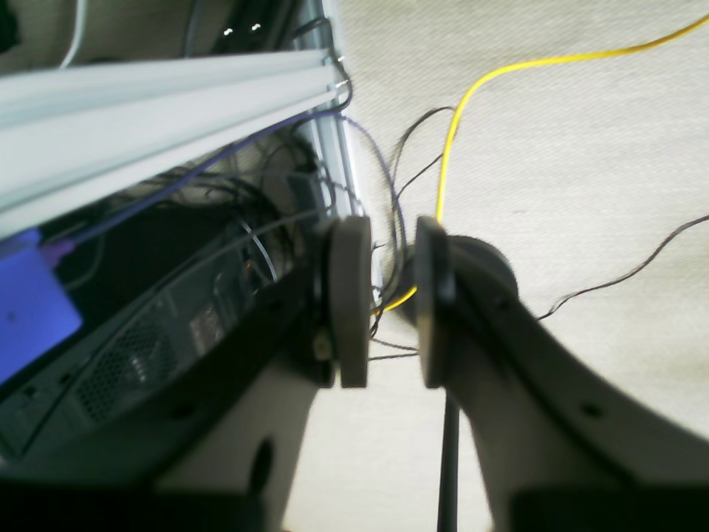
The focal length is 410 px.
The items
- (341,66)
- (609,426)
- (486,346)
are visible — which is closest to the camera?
(609,426)

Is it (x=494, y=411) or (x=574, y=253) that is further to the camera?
(x=574, y=253)

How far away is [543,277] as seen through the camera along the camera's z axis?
590 mm

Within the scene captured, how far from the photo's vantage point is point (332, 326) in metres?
0.095

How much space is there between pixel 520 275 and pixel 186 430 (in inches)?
24.01

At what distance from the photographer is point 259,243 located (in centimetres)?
57.6

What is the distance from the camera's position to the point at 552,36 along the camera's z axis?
0.449 metres

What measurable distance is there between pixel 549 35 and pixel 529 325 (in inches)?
19.94

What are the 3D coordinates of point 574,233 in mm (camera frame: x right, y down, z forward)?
(312, -47, 546)

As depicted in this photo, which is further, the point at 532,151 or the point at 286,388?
the point at 532,151

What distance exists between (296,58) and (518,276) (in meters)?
0.426

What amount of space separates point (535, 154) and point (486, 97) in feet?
0.326

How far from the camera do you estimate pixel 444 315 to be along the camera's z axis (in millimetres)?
88

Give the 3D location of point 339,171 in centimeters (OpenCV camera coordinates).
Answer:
(-1.8, -12.5, 53.7)

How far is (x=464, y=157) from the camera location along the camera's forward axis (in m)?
0.538

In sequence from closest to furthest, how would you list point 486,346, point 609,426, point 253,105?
point 609,426, point 486,346, point 253,105

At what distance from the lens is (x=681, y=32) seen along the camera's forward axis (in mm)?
412

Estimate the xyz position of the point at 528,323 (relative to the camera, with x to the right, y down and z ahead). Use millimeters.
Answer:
(33, 11, 75)

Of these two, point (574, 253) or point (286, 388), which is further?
point (574, 253)

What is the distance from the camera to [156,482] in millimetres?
46

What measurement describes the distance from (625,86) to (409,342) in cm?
45.9

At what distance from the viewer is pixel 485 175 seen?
54.2cm

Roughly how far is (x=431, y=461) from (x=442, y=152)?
1.958 feet
